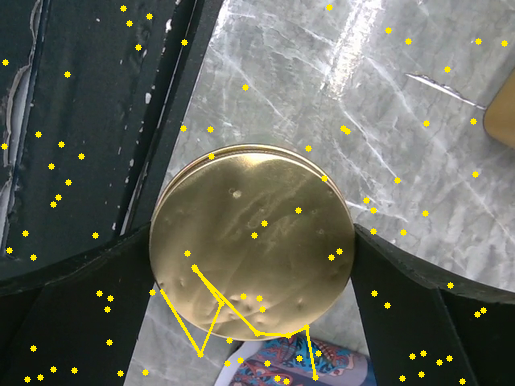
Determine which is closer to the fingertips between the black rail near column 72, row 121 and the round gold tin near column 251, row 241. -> The round gold tin
